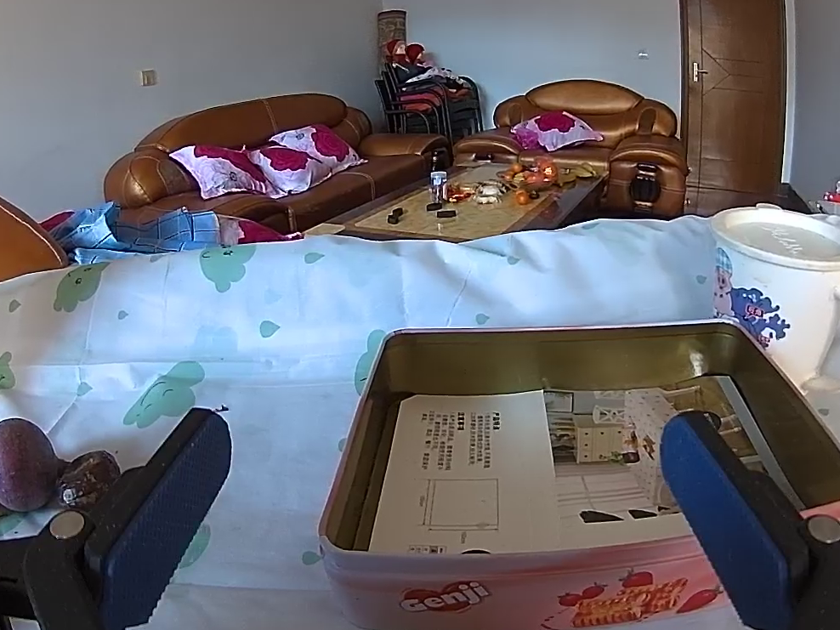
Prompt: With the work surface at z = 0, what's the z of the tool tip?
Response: ~99 millimeters.

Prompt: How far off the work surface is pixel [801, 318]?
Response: ~60 millimeters.

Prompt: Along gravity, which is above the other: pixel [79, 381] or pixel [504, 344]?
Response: Pixel [504, 344].

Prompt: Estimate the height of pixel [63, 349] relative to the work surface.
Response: ~19 millimeters.

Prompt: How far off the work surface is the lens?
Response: ~180 millimeters.

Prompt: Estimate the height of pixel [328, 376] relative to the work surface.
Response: ~0 millimeters.

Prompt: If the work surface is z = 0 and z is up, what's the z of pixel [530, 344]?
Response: ~37 millimeters.

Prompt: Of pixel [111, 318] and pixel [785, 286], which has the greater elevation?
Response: Pixel [785, 286].

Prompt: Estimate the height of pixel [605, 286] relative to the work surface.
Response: ~35 millimeters.

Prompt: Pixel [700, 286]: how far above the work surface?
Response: ~31 millimeters.

